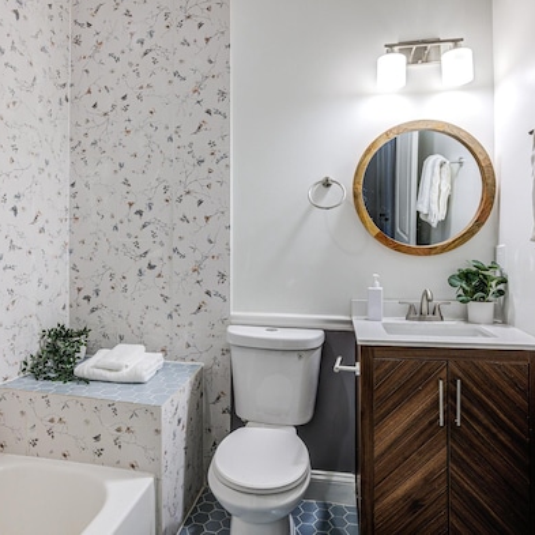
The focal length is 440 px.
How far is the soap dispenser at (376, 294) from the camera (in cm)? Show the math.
Edges: (375, 273), (375, 321)
Actual span ≈ 22.3 cm
Span in the image = 321 - 273 = 48 px
Depth = focal length * actual span / span in the image = 440 * 22.3 / 48 = 204.4 cm
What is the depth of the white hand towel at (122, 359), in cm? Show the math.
Edges: (100, 369), (141, 344)
Actual span ≈ 22.9 cm
Span in the image = sqrt((141 - 100)^2 + (369 - 344)^2) = 48 px
Depth = focal length * actual span / span in the image = 440 * 22.9 / 48 = 209.9 cm
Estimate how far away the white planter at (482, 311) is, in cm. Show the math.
Edges: (466, 312), (494, 312)
Actual span ≈ 12.5 cm
Span in the image = 494 - 466 = 28 px
Depth = focal length * actual span / span in the image = 440 * 12.5 / 28 = 196.4 cm
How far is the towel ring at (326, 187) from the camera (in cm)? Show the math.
Edges: (307, 193), (346, 193)
Actual span ≈ 19.4 cm
Span in the image = 346 - 307 = 39 px
Depth = focal length * actual span / span in the image = 440 * 19.4 / 39 = 218.9 cm
